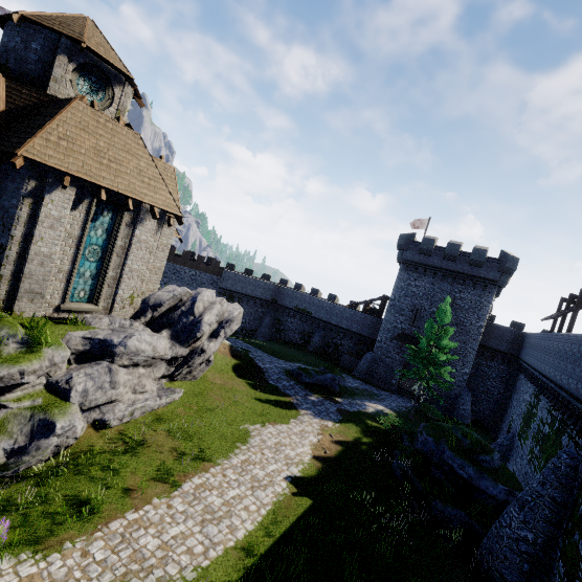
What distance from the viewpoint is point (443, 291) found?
34684 mm

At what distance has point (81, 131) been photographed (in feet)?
46.7

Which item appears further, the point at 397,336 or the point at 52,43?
the point at 397,336

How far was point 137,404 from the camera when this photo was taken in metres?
15.1

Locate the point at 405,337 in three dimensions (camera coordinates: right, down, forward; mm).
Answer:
(12585, 5109, 35860)

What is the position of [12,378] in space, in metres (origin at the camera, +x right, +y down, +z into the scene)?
(-8.81, 2.78, 11.12)

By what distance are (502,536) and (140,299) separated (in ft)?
63.0

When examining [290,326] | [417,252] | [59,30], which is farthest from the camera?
[290,326]

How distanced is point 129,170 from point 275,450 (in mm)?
15245

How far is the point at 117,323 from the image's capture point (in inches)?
628

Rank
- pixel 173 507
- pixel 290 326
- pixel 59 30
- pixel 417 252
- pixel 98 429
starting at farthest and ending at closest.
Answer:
1. pixel 290 326
2. pixel 417 252
3. pixel 59 30
4. pixel 98 429
5. pixel 173 507

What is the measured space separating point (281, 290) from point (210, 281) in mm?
9846

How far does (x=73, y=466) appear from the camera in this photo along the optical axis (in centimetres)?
1192

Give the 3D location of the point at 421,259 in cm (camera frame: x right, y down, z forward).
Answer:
(1427, -343, 3569)

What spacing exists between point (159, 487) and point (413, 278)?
31.3 meters

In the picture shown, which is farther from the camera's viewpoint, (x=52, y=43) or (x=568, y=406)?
(x=52, y=43)

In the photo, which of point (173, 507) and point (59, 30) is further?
point (59, 30)

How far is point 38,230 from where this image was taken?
13209 mm

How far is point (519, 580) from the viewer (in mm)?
11781

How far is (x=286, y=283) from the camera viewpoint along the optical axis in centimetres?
5320

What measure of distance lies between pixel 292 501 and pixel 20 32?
23286mm

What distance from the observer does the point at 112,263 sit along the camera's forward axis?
1613 centimetres

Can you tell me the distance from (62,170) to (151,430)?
11.1 meters
